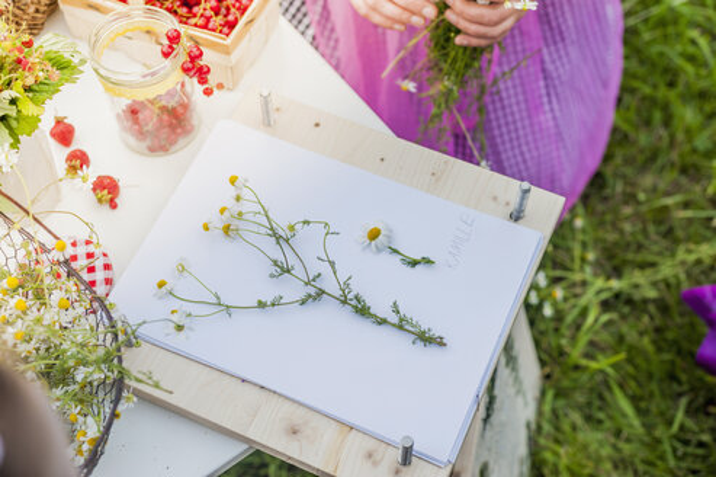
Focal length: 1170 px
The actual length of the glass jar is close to 5.1 inches.
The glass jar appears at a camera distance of 37.5 inches.
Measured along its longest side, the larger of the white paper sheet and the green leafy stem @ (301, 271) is the white paper sheet.
